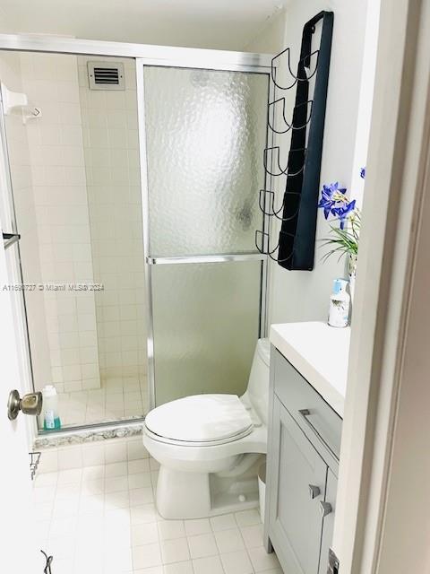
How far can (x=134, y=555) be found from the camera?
1731 mm

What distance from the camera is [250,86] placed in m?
2.09

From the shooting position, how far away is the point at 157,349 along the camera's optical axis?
229cm

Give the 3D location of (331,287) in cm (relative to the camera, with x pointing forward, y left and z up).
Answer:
(173, -47, 0)

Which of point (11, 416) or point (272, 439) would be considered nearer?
point (11, 416)

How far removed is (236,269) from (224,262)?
9 centimetres

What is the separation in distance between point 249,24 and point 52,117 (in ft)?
4.06

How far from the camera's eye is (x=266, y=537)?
1.70 meters

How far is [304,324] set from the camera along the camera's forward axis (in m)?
1.54

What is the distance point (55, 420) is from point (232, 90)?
6.34 ft

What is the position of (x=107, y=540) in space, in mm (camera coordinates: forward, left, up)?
(1803, 450, -1064)

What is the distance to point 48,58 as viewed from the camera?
7.98ft

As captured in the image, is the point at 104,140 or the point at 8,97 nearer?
the point at 8,97

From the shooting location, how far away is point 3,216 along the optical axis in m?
1.92

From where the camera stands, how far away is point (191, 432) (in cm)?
182

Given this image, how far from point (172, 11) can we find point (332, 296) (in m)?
1.53

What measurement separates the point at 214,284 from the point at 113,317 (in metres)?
1.02

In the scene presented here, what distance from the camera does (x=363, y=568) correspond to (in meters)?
0.54

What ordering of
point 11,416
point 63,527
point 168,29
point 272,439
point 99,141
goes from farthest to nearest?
point 99,141 → point 168,29 → point 63,527 → point 272,439 → point 11,416

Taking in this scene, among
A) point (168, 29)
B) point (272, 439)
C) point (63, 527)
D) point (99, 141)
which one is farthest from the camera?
point (99, 141)

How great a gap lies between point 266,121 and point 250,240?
0.60 m

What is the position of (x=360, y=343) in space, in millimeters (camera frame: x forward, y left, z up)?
(513, -174, -67)

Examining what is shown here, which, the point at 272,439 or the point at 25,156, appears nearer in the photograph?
the point at 272,439
